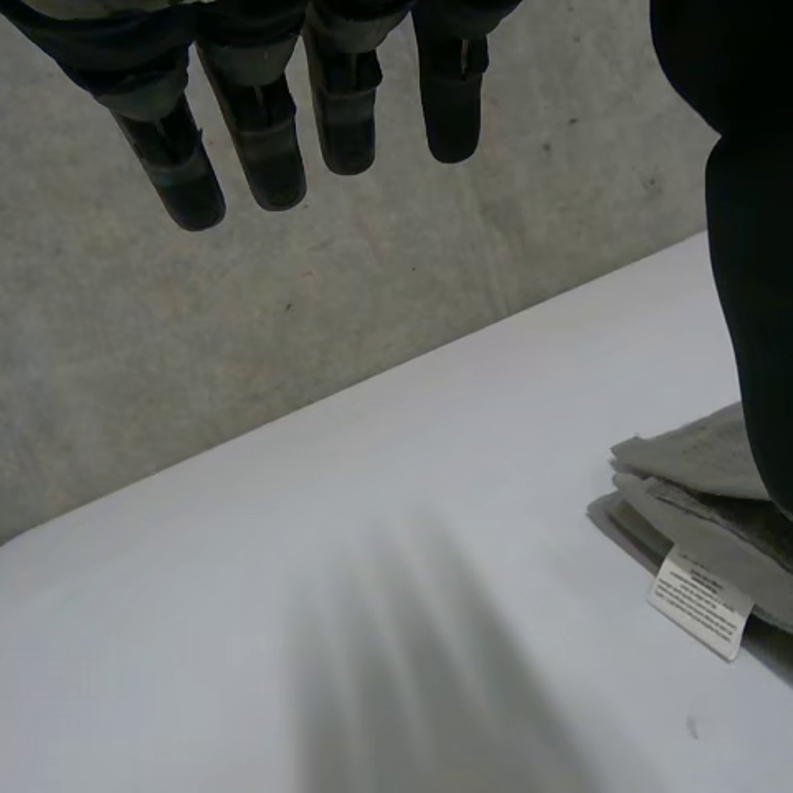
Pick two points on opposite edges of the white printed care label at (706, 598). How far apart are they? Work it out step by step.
True size ≈ 2.4 cm
Endpoints: (686, 628), (720, 579)
Apparent size = √((720 − 686)² + (628 − 579)²) = 60 px
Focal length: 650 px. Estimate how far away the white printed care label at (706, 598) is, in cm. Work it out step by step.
Depth = focal length × true size ÷ apparent size = 650 × 2.4 ÷ 60 = 26.0 cm
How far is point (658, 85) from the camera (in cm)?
70.3
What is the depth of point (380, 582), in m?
0.363
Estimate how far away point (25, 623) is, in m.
0.453
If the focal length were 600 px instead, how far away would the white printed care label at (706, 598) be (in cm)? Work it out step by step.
Depth = focal length × true size ÷ apparent size = 600 × 2.4 ÷ 60 = 24.0 cm
